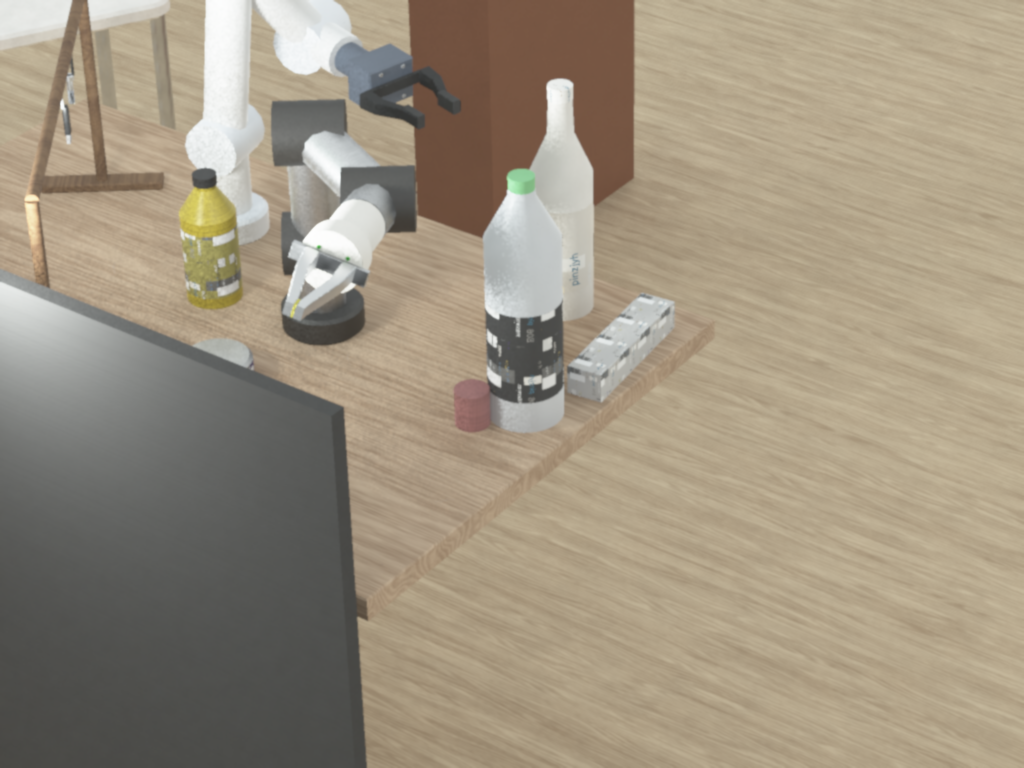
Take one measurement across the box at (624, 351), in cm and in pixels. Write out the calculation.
Actual size ≈ 5.7 cm
Endpoints: (603, 330), (637, 364)
Apparent size = √((637 - 603)² + (364 - 330)²) = 48 px
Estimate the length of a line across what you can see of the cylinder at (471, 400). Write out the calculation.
Actual size ≈ 6.0 cm
Endpoints: (471, 379), (473, 431)
Apparent size = √((473 - 471)² + (431 - 379)²) = 52 px
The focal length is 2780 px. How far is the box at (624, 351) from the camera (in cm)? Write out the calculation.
Distance = focal length × actual size / apparent size = 2780 × 5.7 / 48 = 330.1 cm
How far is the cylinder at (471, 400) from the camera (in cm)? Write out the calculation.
Distance = focal length × actual size / apparent size = 2780 × 6.0 / 52 = 320.8 cm
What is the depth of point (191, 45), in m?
5.773
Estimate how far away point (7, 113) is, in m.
5.534
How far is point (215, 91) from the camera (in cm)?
344.1
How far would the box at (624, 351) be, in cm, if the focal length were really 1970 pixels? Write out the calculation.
Distance = focal length × actual size / apparent size = 1970 × 5.7 / 48 = 233.9 cm
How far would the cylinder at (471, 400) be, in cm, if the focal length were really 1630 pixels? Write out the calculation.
Distance = focal length × actual size / apparent size = 1630 × 6.0 / 52 = 188.1 cm
